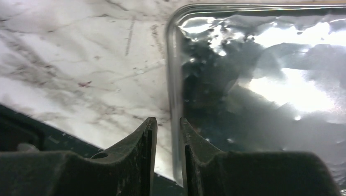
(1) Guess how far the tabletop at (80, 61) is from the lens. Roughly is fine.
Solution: Looking through the camera, the tabletop at (80, 61) is about 16 cm away.
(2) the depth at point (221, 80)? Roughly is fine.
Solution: The depth of point (221, 80) is 14 cm.
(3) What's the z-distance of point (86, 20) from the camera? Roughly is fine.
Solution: From where the picture was taken, point (86, 20) is about 14 cm away.
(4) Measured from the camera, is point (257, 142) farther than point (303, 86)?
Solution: yep
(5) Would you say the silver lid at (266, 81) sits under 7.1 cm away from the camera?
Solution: nope
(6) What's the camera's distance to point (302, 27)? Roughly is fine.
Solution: The photo places point (302, 27) at a depth of 12 cm.
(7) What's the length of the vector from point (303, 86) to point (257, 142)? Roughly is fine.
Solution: The distance of point (303, 86) from point (257, 142) is about 6 cm.
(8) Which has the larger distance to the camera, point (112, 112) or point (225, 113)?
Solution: Of point (112, 112) and point (225, 113), the one farther from the camera is point (112, 112).
